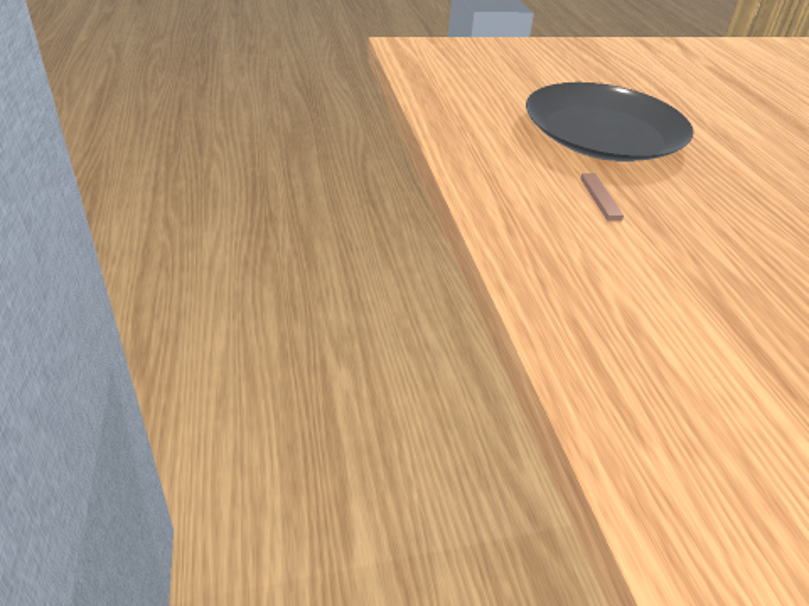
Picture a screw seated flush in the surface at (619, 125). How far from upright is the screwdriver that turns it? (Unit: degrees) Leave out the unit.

0

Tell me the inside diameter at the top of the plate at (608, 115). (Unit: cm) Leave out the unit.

14.5

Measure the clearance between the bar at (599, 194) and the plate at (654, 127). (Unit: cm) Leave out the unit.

1.7

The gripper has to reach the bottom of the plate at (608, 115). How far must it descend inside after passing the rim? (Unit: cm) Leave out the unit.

1.6

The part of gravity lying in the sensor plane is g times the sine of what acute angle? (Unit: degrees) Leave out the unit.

49

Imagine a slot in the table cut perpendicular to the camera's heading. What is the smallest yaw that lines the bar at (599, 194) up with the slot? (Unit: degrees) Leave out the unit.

83

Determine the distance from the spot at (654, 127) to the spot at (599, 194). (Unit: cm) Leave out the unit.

15.2

